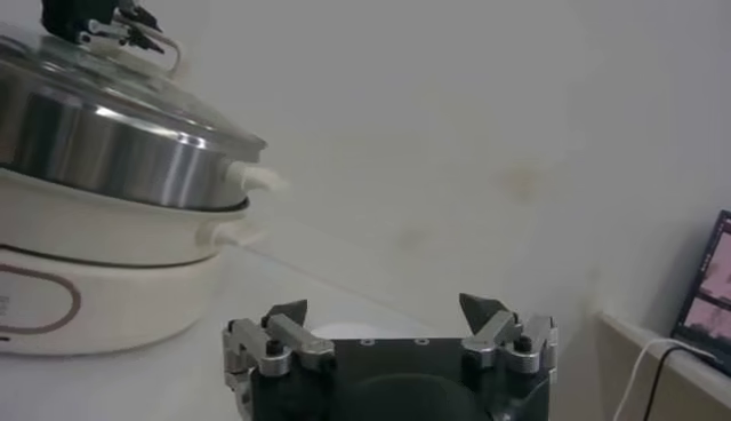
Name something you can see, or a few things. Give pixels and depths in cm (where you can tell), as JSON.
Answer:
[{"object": "steamer", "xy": [114, 143], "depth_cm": 27.3}, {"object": "clear glass cover", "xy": [104, 79]}]

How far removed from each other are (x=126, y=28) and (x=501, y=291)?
0.699 m

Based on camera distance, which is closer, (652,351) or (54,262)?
(54,262)

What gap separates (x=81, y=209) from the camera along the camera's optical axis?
275mm

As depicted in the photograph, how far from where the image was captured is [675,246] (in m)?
0.712

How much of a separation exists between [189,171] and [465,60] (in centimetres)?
54.2

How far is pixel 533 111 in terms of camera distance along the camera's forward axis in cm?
68.3

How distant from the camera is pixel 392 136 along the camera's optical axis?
2.284 feet

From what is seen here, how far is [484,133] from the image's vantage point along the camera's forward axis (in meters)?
0.691

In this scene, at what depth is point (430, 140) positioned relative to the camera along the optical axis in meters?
0.695

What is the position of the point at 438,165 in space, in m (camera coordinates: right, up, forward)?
(0.130, 0.097, 0.701)

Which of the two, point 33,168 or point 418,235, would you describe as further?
point 418,235

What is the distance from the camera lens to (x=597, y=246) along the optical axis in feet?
2.348

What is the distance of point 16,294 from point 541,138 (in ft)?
2.427

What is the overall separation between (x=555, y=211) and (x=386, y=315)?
37.3 centimetres

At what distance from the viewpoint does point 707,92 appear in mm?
673

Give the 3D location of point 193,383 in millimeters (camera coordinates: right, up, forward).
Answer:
(-163, -155, 349)

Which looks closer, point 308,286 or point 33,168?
point 33,168
